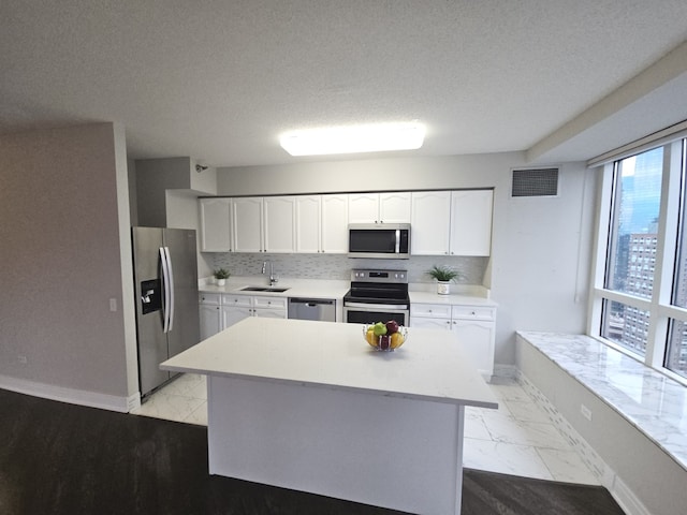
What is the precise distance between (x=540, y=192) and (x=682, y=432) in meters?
2.39

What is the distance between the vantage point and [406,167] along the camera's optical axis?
347 centimetres

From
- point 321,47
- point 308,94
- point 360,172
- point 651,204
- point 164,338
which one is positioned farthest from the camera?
point 360,172

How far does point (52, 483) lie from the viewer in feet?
6.07

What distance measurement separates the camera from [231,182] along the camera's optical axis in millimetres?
3922

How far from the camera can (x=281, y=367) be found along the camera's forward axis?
1.54 metres

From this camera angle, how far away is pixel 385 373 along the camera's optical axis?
1476 mm

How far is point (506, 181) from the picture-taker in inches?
128

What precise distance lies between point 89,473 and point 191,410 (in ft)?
2.58

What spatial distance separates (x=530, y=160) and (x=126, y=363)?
177 inches

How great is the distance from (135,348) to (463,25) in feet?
11.2

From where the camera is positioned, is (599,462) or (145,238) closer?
(599,462)

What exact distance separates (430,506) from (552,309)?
8.61 ft

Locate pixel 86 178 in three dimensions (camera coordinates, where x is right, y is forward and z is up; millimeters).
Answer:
(-2256, 2508, 692)

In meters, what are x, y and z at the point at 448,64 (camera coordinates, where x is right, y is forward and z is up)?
(0.58, 1.58, 1.06)

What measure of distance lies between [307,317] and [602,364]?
112 inches

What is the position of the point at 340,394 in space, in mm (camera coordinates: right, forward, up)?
(-16, 1657, -794)

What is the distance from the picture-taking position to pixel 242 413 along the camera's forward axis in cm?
180

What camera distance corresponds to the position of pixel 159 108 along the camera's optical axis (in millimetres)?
2131

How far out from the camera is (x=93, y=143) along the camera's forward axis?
8.07 ft

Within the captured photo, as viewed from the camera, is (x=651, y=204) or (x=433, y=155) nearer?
(x=651, y=204)

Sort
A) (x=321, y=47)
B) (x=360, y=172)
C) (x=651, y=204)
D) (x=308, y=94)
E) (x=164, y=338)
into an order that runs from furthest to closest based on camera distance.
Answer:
(x=360, y=172) → (x=164, y=338) → (x=651, y=204) → (x=308, y=94) → (x=321, y=47)

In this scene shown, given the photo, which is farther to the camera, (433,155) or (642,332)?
(433,155)
